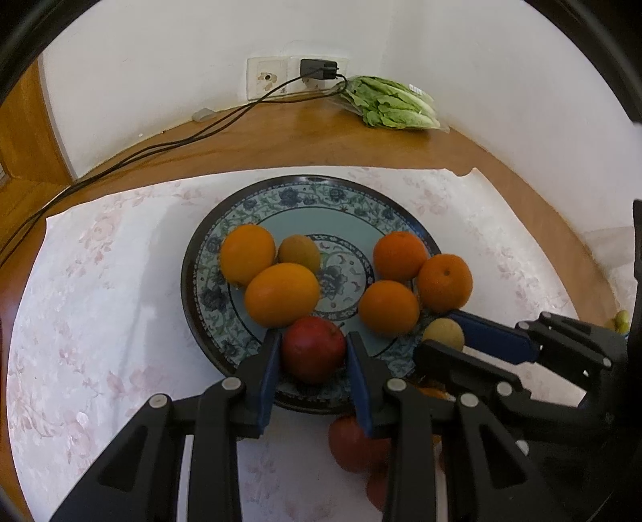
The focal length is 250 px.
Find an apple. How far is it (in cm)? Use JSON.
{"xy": [313, 348], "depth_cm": 10.4}
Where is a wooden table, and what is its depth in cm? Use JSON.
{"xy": [257, 149], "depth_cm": 26.8}
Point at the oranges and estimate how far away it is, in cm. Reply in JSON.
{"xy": [387, 307], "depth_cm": 12.3}
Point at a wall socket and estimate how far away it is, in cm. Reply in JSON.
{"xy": [279, 69], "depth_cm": 34.5}
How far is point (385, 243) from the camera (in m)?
0.147
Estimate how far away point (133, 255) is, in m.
0.154
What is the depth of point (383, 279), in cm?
14.9
